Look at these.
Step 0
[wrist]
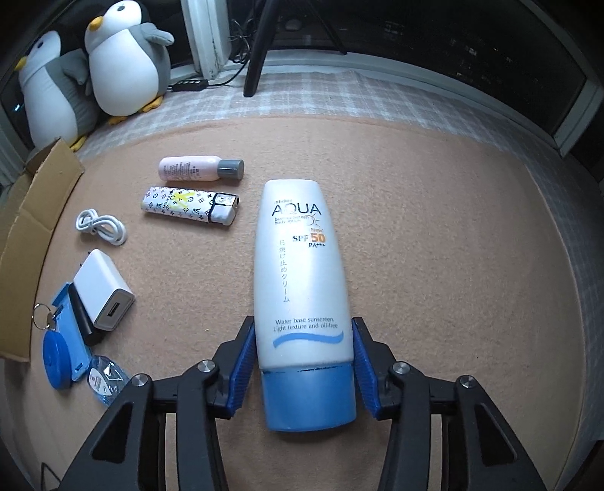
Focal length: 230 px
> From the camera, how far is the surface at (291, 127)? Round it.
Its depth is about 0.19 m.
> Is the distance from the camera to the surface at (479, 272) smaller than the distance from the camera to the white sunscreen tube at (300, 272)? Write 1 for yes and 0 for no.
0
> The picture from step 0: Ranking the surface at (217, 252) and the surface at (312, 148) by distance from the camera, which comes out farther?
I think the surface at (312, 148).
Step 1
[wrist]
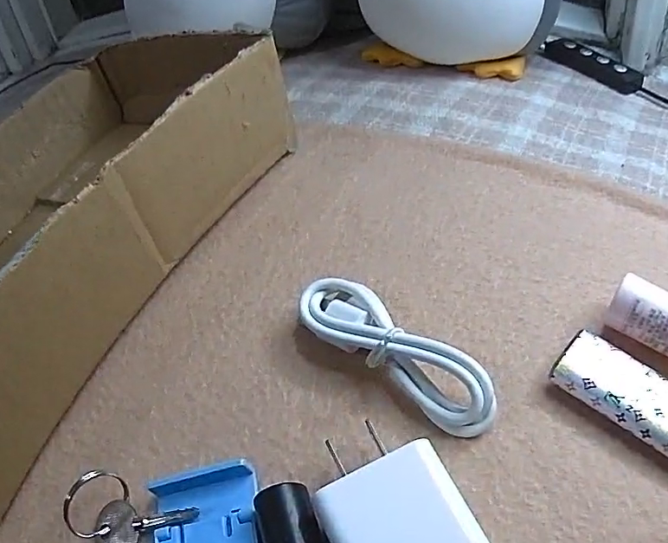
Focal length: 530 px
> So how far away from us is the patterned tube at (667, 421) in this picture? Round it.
0.13 m, roughly.
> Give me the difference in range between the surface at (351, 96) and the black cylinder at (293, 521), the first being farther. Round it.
About 0.18 m further away.
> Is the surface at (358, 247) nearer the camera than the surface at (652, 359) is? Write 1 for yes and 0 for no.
0
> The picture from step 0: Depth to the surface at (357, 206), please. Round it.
The camera is 0.16 m from the surface at (357, 206).
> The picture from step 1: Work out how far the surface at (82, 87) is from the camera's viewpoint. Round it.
The surface at (82, 87) sits about 0.32 m away.
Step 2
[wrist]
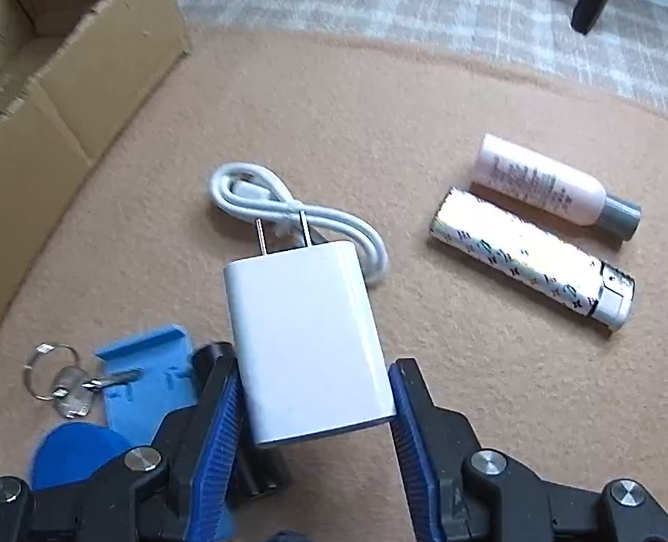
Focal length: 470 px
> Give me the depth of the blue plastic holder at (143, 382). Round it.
It's 0.16 m away.
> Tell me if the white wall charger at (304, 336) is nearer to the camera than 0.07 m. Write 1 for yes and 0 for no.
0
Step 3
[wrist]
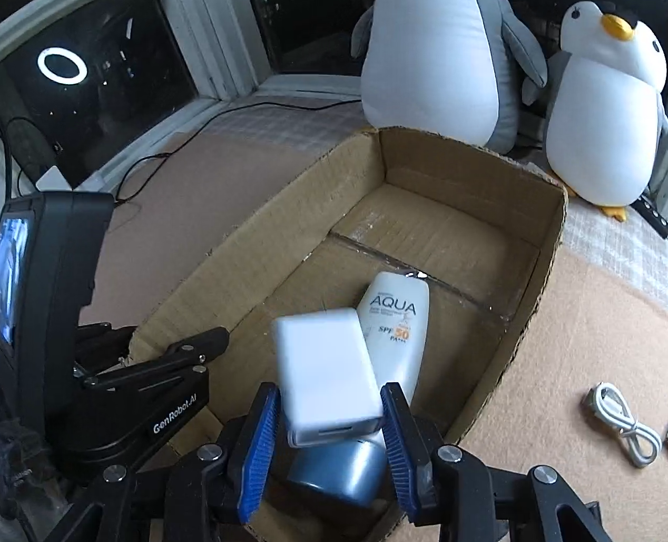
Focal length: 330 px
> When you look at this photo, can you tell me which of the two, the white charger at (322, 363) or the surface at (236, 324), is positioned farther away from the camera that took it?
The surface at (236, 324), by depth.
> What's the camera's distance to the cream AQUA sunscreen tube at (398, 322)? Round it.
That's 0.18 m.
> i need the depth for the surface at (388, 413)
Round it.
Depth: 0.10 m.
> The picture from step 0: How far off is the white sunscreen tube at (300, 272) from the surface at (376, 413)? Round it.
Close to 0.07 m.
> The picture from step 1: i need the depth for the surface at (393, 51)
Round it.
0.33 m or so.
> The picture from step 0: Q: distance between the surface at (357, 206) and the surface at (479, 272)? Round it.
It comes to 0.11 m.
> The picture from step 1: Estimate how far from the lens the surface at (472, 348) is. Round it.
0.17 m, roughly.
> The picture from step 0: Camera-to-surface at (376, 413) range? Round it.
Roughly 0.06 m from the viewpoint.
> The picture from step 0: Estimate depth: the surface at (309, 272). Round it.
Estimated at 0.11 m.
